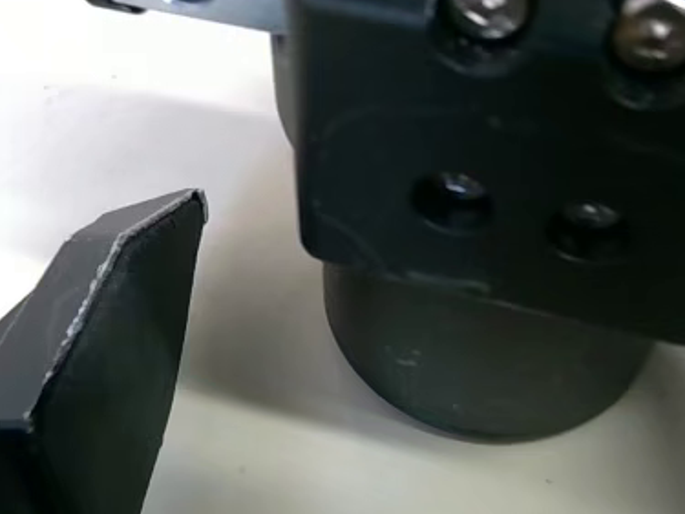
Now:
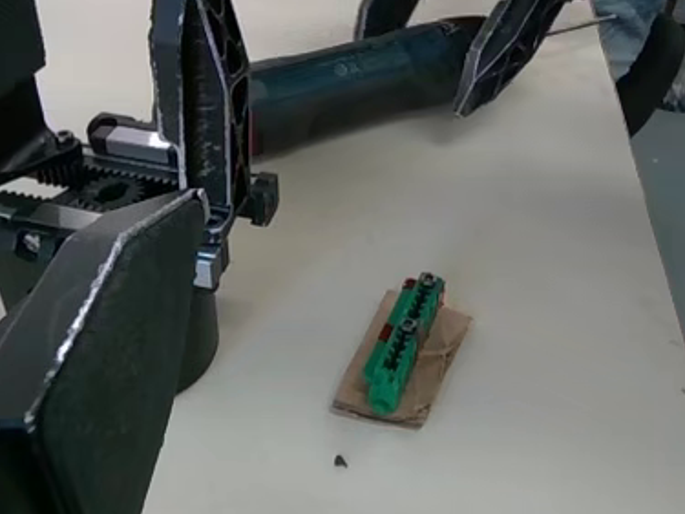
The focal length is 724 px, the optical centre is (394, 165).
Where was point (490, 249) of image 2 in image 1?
out of view
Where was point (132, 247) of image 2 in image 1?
on the gripper
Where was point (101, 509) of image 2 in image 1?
on the gripper
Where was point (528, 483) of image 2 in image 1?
out of view
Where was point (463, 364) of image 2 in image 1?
out of view
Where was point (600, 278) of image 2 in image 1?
out of view
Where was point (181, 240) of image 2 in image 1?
on the gripper
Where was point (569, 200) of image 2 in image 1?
out of view
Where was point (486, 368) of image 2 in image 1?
out of view
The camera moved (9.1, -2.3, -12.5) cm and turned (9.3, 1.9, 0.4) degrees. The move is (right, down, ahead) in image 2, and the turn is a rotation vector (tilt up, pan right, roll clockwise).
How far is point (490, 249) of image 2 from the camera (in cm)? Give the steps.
Match in image 1: out of view, so can't triangulate
Depth ≈ 28.0 cm
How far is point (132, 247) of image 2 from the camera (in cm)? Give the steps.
Match in image 1: it moves with the camera, so can't triangulate
Depth ≈ 7.7 cm
